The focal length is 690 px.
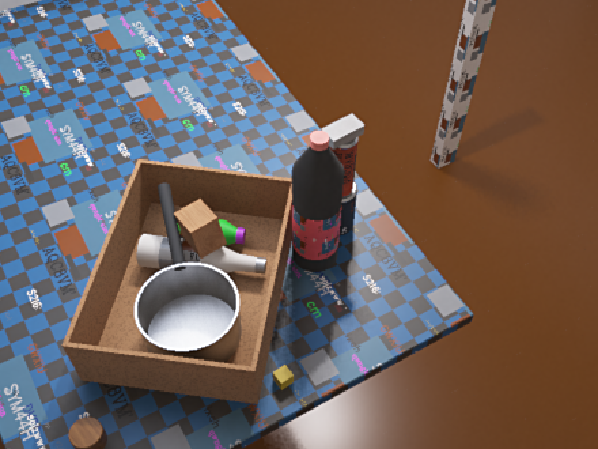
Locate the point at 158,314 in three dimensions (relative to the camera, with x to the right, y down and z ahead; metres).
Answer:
(-0.250, 0.162, 1.244)

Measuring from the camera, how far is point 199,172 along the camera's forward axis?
1.31 m

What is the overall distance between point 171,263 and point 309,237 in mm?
256

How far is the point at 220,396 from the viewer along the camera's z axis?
44.99 inches

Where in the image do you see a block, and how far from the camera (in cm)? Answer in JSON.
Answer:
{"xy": [200, 229], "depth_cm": 121.0}

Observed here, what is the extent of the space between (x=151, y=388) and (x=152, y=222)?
1.173ft

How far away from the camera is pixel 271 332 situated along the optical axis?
1.20 meters

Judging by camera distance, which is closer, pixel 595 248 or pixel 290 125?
pixel 290 125

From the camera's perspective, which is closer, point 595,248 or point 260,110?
point 260,110

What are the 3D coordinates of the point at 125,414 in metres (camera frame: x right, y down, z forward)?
(-0.282, 0.310, 1.135)

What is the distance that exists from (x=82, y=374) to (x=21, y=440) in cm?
13.2

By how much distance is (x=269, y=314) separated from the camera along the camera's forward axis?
1150mm

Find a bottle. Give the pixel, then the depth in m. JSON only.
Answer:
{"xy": [317, 204], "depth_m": 1.157}

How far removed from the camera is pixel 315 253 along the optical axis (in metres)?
1.26

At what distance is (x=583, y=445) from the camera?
2.01m

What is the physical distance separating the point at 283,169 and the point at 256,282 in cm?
29.3

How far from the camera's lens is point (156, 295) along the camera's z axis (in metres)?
1.22

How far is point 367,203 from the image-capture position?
4.655 ft

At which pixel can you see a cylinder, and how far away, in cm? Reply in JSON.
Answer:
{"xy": [87, 436], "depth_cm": 107.4}
